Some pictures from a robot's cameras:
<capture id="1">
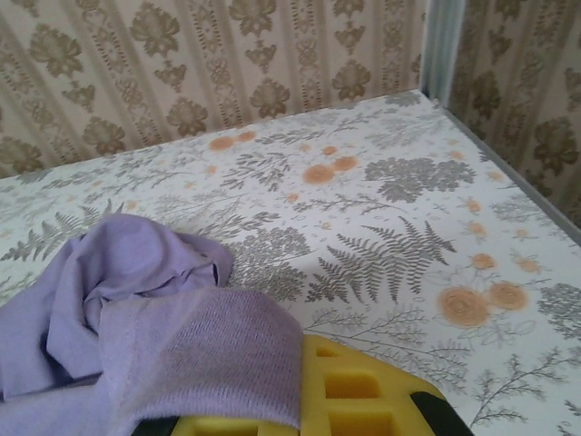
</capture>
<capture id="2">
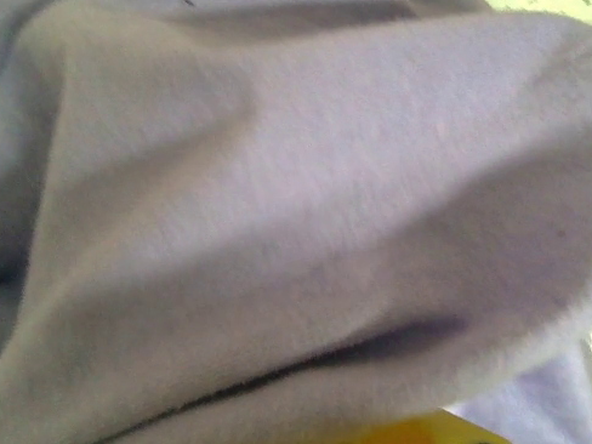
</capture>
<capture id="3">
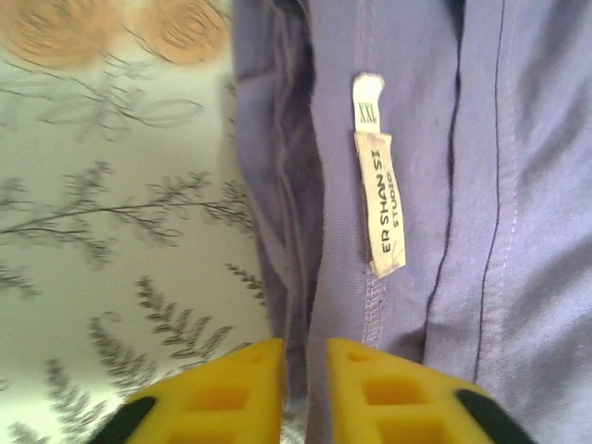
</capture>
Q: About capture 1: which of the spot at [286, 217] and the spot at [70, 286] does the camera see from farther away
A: spot at [286, 217]
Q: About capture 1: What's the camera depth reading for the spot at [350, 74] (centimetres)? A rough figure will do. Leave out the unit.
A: 59
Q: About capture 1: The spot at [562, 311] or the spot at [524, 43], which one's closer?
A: spot at [562, 311]
